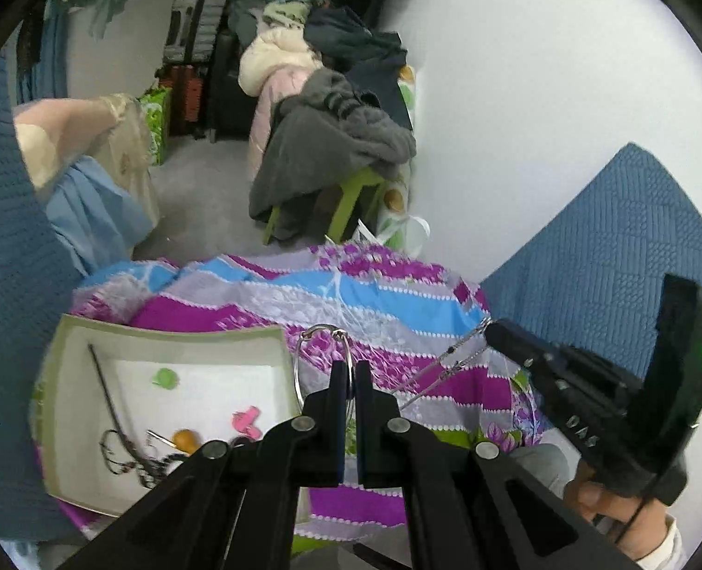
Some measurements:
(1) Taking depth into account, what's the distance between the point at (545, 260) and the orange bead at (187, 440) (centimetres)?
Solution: About 60.9 cm, straight-line.
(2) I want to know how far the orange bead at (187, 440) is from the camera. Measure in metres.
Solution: Looks like 0.228 m.
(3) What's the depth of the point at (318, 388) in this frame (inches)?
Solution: Its depth is about 12.9 in.
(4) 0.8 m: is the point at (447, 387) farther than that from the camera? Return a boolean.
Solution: false
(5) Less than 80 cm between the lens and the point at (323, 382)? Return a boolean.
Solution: true
